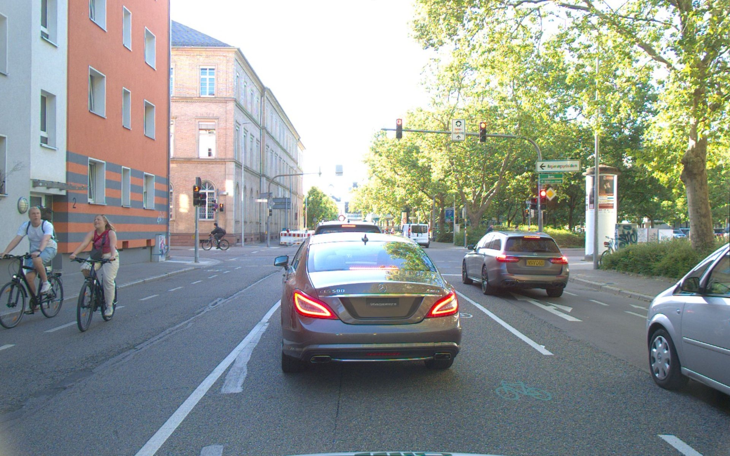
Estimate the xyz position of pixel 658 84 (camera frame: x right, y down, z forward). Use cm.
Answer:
(774, -360, 1654)

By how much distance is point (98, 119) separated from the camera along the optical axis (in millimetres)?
19833

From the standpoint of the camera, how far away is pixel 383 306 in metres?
5.69

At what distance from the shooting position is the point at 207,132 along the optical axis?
146 feet

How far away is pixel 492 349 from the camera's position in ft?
25.6

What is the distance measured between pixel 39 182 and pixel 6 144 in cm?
167

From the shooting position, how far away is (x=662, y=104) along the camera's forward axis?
16.6 metres

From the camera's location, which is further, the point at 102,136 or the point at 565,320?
the point at 102,136

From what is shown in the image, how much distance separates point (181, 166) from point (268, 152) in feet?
52.5

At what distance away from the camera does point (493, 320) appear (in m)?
10.4

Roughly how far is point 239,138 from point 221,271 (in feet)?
86.9

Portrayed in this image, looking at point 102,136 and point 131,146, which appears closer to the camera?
point 102,136

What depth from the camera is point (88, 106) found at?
751 inches

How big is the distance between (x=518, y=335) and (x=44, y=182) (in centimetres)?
1354

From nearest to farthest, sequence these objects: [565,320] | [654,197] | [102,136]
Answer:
[565,320], [102,136], [654,197]

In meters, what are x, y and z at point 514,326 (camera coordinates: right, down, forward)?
(2.25, 1.54, 9.67)

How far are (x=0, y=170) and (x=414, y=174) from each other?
176 feet

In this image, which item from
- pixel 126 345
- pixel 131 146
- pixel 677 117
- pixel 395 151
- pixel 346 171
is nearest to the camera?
pixel 126 345

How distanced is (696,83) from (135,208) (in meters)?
18.9

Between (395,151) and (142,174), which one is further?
(395,151)

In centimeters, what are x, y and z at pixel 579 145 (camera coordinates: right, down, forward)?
(1826, -658, 5384)

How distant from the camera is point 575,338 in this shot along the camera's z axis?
884cm

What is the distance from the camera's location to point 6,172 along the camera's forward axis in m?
14.7
